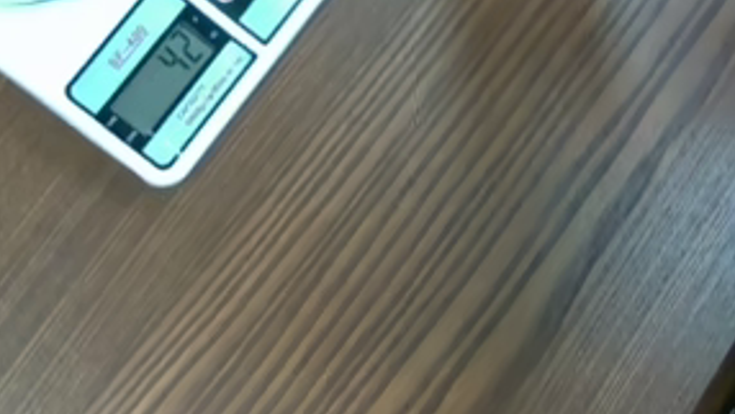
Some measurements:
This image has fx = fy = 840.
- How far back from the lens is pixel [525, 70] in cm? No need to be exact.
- Approx. 42 cm
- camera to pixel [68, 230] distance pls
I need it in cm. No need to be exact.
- Approx. 35 cm
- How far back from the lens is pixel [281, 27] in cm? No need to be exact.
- Approx. 37 cm
